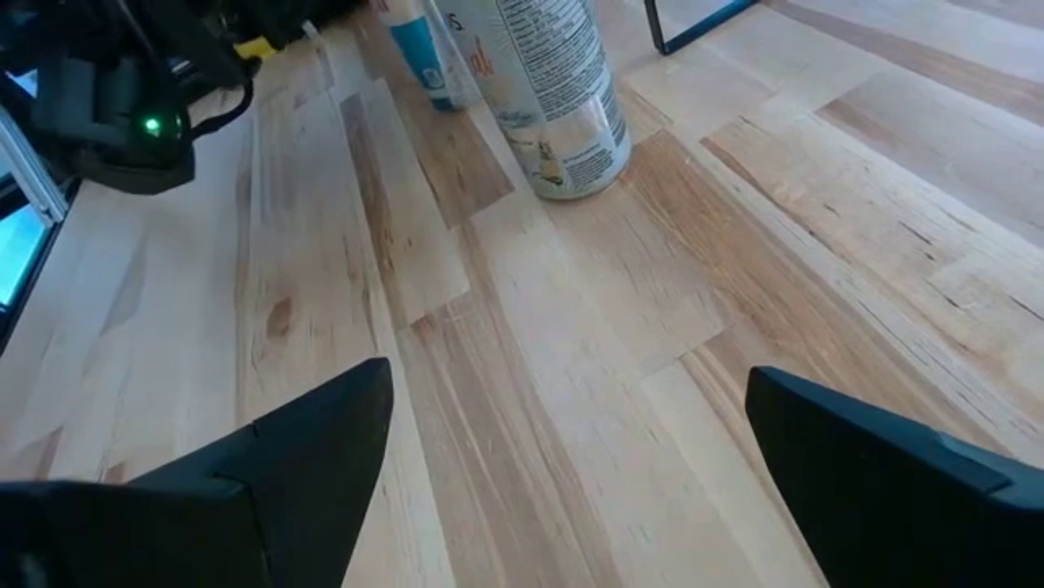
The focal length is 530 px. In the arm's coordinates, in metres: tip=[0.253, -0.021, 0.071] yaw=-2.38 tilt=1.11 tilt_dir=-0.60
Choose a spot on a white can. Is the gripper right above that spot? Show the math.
White can: at (527, 40)
Where the gripper would land: (663, 509)
Error right in the picture: about -0.009 m
Error up in the picture: about 0.147 m
Picture right, in the arm's axes = (cos(yaw), sin(yaw)) = (cos(-2.38), sin(-2.38)) = (-0.724, -0.690)
Picture up, in the arm's axes = (-sin(yaw), cos(yaw)) = (0.690, -0.724)
Move = error right * picture right + error up * picture up = -0.009 * (-0.724, -0.690) + 0.147 * (0.690, -0.724) = (0.108, -0.100) m
New position = tip + move = (0.253, -0.021) + (0.108, -0.100) = (0.361, -0.121) m
Distance to move = sqrt(0.108^2 + (-0.100)^2) = 0.147 m
Lined up (within 0.02 m)? 0.147 >= 0.02, so no
